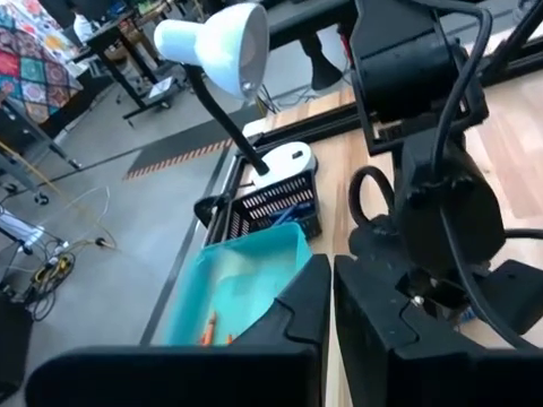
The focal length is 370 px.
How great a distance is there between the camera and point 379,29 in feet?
0.867

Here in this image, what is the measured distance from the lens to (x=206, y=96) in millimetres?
597

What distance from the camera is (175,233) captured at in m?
2.407

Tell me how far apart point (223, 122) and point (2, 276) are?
10.185 ft

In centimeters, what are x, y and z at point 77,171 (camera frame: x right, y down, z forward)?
(-214.0, -35.7, 421.4)

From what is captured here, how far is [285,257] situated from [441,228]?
13.53 inches

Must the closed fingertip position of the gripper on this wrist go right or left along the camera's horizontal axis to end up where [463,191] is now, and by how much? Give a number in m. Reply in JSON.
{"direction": "right", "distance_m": 0.090}

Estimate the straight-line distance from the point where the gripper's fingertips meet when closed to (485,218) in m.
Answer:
0.144

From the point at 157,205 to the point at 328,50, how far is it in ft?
5.967

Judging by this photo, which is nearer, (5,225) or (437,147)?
(437,147)

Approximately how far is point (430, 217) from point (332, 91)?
104.27 inches

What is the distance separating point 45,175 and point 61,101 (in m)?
1.640

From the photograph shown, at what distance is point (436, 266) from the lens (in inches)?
8.85

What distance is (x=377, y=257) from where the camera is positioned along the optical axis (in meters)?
0.301

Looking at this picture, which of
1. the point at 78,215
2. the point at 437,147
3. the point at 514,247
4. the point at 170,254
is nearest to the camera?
the point at 437,147

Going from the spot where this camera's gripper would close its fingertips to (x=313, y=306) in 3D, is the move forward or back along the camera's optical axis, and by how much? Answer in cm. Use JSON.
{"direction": "back", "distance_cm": 3.8}

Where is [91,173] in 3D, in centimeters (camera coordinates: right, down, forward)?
(-186.2, -31.0, 393.7)

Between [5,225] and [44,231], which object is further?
[44,231]

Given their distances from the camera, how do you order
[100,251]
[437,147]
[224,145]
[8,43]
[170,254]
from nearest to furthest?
[437,147] < [170,254] < [100,251] < [224,145] < [8,43]

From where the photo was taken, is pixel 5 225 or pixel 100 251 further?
pixel 5 225

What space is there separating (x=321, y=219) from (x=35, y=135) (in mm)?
4422

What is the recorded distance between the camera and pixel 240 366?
0.115ft

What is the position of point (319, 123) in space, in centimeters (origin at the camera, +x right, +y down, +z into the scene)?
(10.1, -16.5, 75.7)

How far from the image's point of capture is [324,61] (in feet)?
9.026

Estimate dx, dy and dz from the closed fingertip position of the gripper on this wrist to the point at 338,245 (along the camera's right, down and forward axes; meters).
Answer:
(0.079, 0.041, 0.410)

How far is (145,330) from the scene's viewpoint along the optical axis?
191.3 centimetres

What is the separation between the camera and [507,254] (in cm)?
38.7
